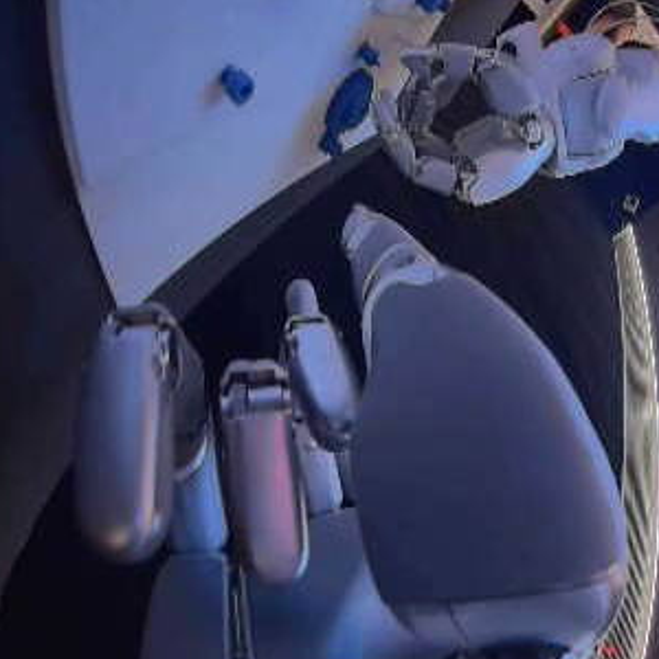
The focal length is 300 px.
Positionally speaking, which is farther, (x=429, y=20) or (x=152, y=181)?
(x=429, y=20)

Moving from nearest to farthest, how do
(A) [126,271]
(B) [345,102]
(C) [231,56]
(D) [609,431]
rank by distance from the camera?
(C) [231,56] → (A) [126,271] → (B) [345,102] → (D) [609,431]

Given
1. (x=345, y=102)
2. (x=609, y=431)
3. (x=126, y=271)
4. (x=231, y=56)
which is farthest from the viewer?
(x=609, y=431)

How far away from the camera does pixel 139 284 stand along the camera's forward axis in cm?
19.4

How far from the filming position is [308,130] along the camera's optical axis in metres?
0.256

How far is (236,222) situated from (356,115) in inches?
5.80

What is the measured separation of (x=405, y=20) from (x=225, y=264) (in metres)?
0.274

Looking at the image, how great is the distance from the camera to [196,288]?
294 mm

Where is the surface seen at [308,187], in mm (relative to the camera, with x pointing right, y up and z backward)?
(-30, 146, -370)

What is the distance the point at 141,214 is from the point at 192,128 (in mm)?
48

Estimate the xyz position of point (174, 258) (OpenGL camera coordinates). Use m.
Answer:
(-0.121, 0.043, -0.215)

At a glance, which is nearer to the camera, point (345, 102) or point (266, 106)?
point (266, 106)

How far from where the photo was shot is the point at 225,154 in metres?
0.185

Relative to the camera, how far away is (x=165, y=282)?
0.243m

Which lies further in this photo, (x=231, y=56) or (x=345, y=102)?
(x=345, y=102)

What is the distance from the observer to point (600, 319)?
144.1cm

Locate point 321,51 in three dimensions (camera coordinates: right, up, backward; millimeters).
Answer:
(-13, 161, -182)

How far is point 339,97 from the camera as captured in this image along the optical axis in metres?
0.241

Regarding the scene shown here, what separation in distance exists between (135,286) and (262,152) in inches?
4.92

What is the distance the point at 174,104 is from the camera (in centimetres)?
12.1

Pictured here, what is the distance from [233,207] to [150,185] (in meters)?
0.102

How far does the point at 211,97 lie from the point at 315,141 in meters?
0.161

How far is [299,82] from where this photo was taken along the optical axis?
0.191 m
